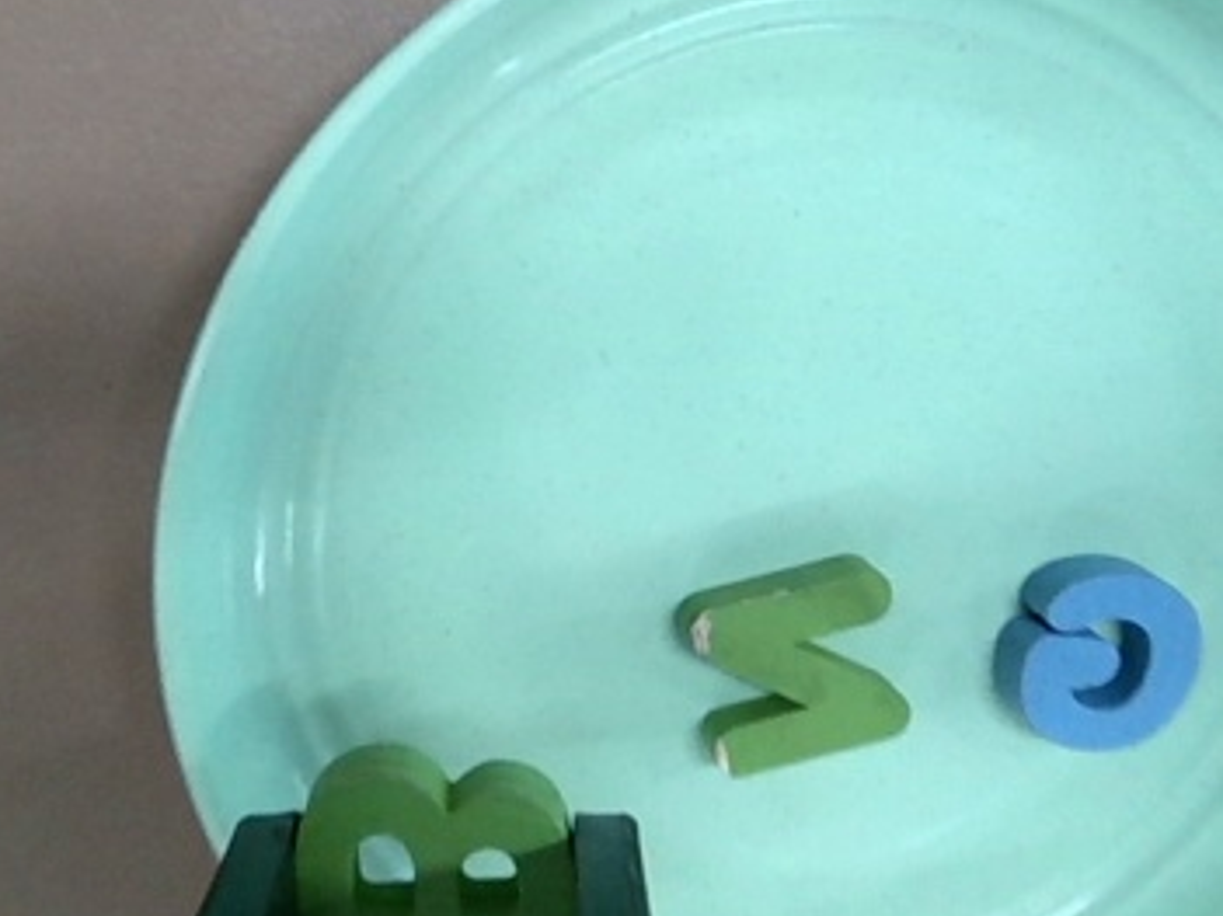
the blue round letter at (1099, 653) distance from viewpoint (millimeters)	212
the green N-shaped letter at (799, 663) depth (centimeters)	20.6
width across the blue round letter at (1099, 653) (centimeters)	3.1
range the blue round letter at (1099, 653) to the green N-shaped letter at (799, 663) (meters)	0.049
